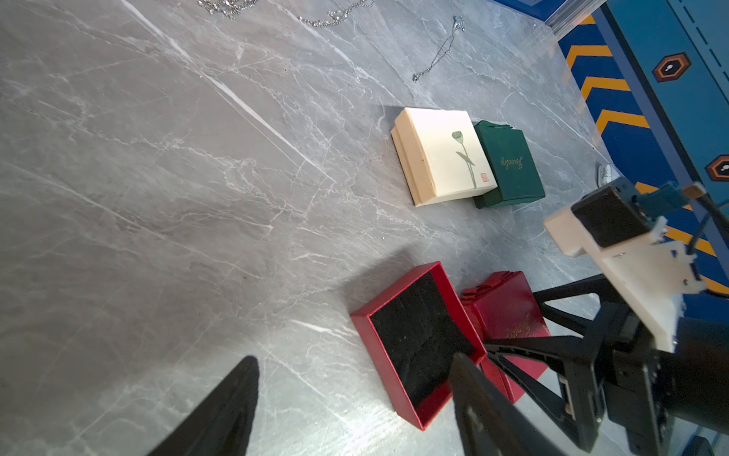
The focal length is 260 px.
Along the tool's pointing axis, how far past the tip is the dark green box at (505, 146)? I need it in meters. Roughly is fine.
0.24 meters
Would lining up on the red jewelry box at (502, 309) mean heading right? Answer yes or no.
yes
In this wrist-cam shot, is the dark green box at (505, 146) right of the fingers? Answer yes or no.
yes
